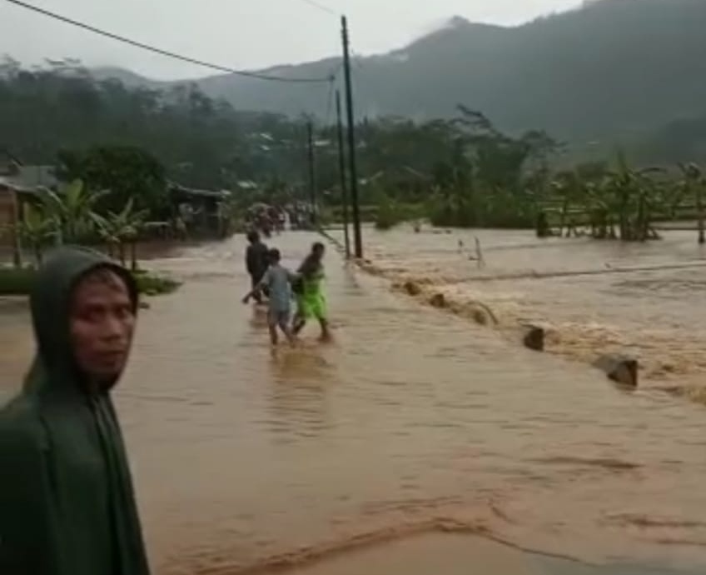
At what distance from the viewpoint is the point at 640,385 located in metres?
13.3

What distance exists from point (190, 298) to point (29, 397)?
894 inches

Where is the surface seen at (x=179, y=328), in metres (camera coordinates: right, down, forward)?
(-2.46, 0.58, 19.62)

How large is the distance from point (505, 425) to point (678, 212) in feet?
167

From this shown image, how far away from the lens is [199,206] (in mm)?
59188

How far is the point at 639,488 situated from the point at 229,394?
5.35 m

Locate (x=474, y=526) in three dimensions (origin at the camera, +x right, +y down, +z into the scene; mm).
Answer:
(639, 1249, 7254)

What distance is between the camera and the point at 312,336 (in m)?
17.7

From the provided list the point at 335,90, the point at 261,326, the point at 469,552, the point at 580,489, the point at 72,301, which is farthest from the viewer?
the point at 335,90

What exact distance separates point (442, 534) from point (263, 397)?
18.3ft

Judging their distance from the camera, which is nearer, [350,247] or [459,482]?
[459,482]

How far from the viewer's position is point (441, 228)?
66188 mm

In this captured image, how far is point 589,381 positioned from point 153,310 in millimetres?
11119

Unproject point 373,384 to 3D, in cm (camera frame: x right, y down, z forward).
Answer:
(20, 93, 1327)

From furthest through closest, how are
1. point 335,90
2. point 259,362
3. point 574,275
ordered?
1. point 335,90
2. point 574,275
3. point 259,362

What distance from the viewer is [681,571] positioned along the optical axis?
6.43 metres

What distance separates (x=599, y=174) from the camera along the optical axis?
61.6 meters

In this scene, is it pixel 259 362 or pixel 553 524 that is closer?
pixel 553 524

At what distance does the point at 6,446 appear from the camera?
2428 millimetres

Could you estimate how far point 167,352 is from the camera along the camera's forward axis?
16734 millimetres

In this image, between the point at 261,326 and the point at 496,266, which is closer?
the point at 261,326

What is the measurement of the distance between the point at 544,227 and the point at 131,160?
16.3 meters

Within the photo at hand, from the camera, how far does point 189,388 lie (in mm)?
13391
